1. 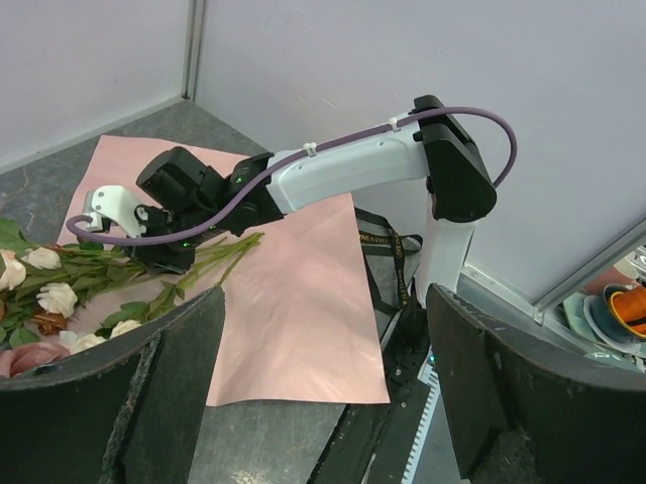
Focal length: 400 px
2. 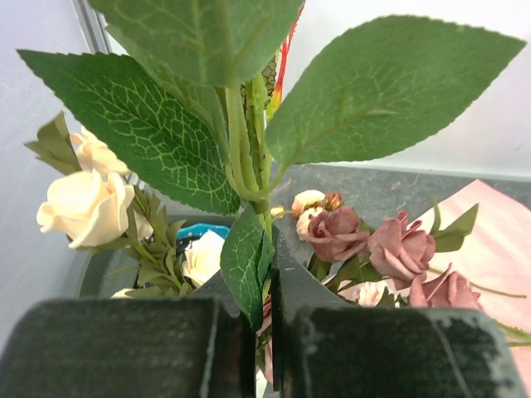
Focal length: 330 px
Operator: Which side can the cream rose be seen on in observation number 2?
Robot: left
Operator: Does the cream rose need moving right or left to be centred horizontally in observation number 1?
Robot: right
